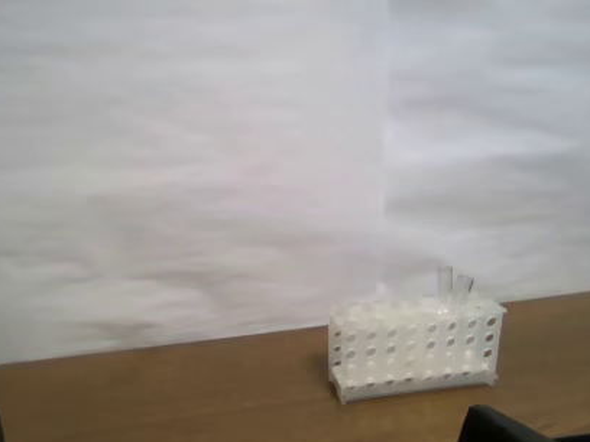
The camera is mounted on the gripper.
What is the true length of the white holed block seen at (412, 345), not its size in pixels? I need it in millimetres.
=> 187 mm.
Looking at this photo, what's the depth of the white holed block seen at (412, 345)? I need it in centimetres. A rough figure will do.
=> 51 cm.
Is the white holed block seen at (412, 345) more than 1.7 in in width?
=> Yep.
